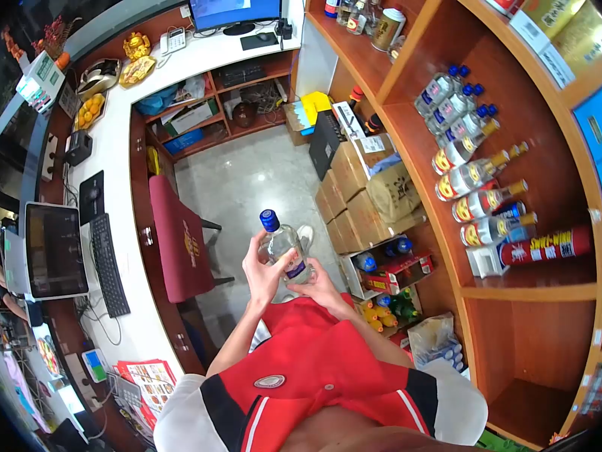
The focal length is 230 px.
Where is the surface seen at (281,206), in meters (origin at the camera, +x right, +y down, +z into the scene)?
(-0.137, -0.139, 1.624)

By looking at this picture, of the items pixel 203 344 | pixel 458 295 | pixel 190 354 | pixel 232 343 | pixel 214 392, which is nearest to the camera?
pixel 214 392

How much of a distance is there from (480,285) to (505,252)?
14.2 cm

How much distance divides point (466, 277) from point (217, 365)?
719mm

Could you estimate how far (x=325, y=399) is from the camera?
0.679 feet

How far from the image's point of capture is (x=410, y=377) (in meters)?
0.257

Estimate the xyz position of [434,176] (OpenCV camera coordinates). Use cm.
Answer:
(41.2, -14.7, 61.7)

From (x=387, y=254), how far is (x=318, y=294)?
2.894 ft

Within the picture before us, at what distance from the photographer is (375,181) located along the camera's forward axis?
872 millimetres

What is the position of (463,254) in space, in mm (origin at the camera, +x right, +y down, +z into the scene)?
(496, 94, 576)

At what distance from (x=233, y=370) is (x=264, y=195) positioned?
1.376 m

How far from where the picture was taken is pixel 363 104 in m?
1.183

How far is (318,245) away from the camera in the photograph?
5.120 ft

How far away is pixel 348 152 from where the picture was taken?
0.940 meters

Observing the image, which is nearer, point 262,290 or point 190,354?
point 262,290

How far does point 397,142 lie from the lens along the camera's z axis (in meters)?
0.635

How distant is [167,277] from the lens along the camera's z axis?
0.614 meters

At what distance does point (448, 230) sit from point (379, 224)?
0.342 meters

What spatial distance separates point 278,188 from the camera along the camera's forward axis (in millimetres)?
1627

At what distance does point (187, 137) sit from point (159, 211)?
1066 mm

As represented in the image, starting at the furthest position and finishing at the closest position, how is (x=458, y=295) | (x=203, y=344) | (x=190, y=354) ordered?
(x=203, y=344), (x=190, y=354), (x=458, y=295)

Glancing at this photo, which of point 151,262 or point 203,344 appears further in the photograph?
point 203,344

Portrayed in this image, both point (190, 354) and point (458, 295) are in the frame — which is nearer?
point (458, 295)
